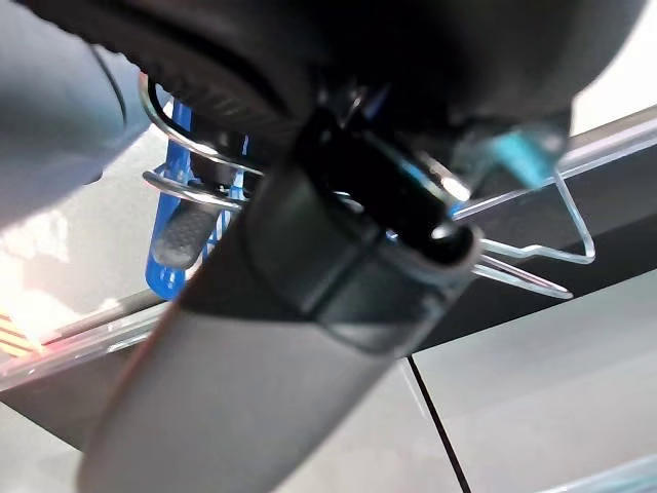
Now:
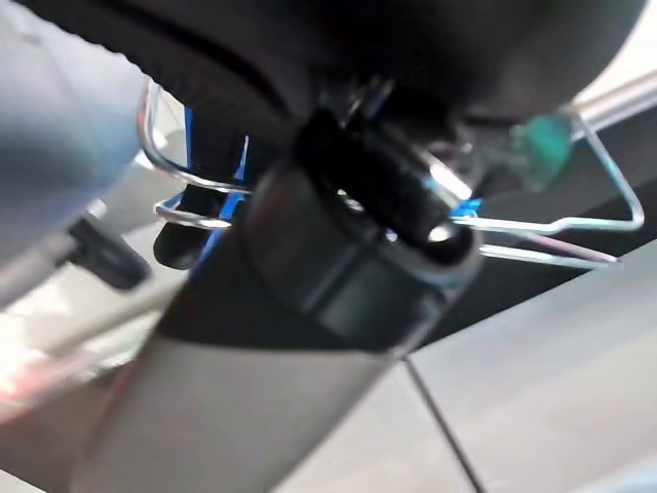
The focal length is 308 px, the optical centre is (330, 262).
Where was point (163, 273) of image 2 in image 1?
hidden
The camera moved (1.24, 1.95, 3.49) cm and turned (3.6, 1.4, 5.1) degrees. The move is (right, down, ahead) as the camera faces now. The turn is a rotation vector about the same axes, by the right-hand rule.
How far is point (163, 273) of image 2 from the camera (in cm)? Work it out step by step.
Match in image 1: hidden, so can't triangulate
Depth by eye ≈ 53.2 cm
